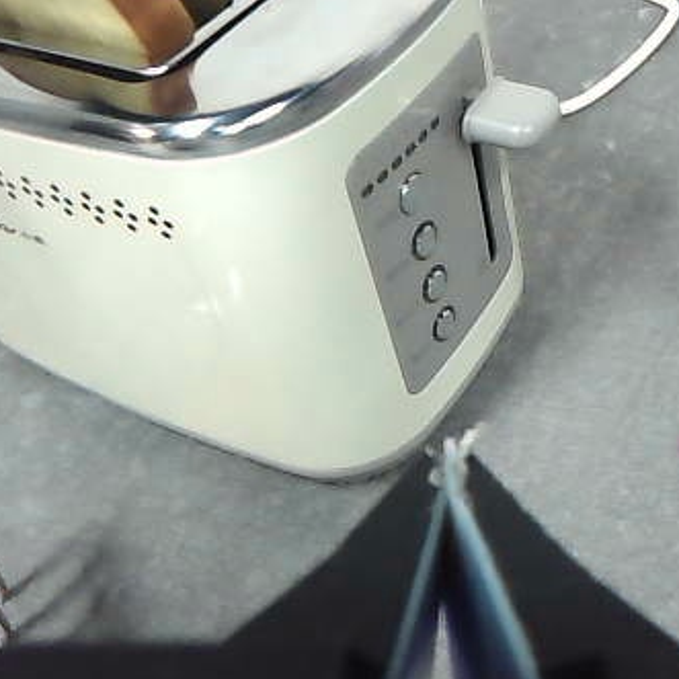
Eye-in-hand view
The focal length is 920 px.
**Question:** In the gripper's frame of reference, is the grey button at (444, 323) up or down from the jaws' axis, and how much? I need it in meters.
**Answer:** 0.061 m down

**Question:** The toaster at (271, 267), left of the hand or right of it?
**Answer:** left

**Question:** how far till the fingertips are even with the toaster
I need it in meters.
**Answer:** approx. 0.140 m

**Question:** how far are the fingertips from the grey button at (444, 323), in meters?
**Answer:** approx. 0.206 m

